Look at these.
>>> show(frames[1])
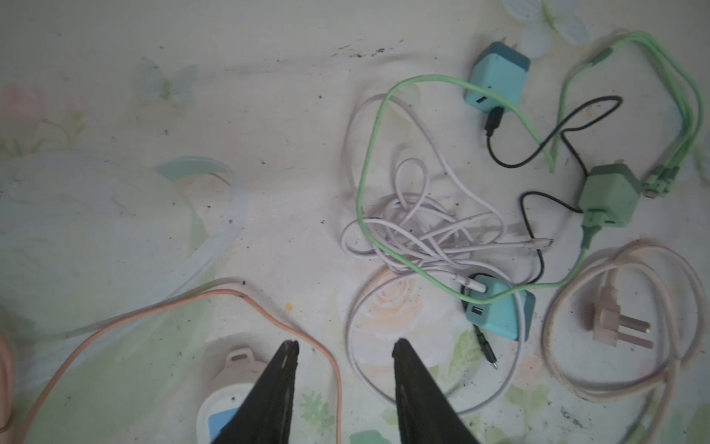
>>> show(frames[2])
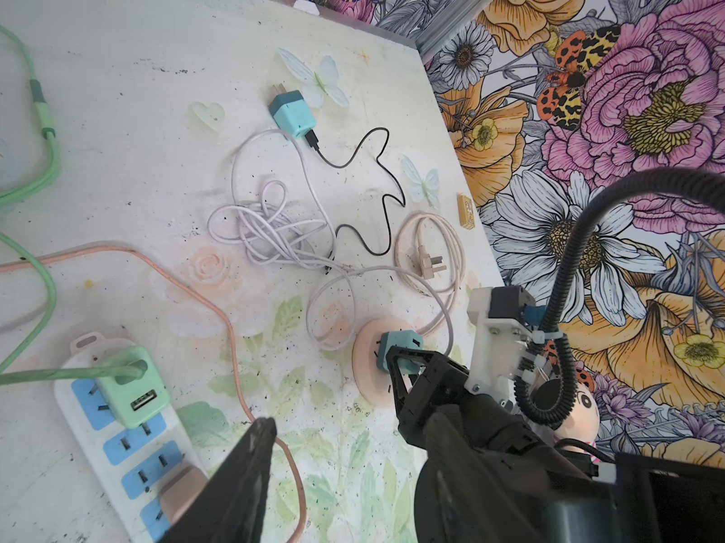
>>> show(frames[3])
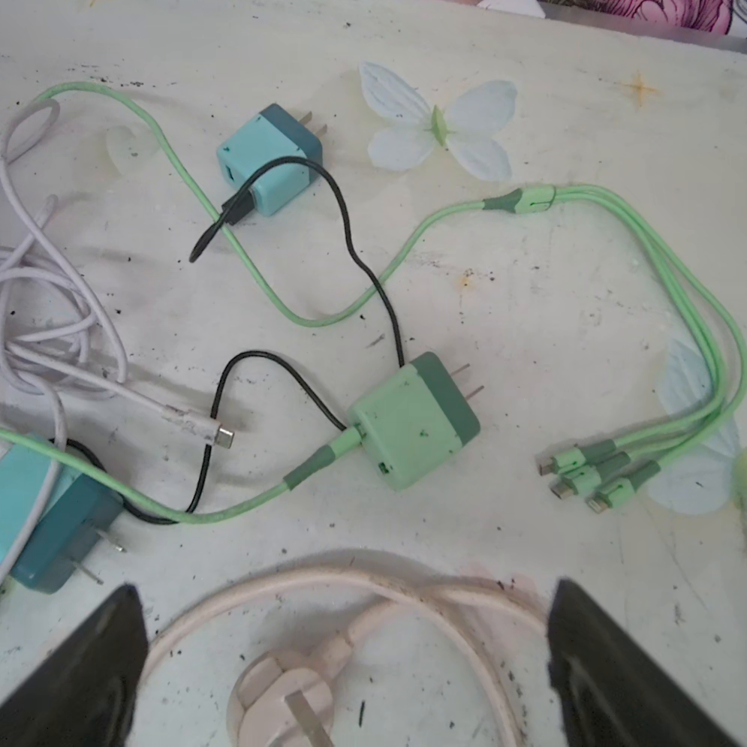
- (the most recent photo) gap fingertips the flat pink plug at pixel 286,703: 11 centimetres
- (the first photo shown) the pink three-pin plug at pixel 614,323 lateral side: right
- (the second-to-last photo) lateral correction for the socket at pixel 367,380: right
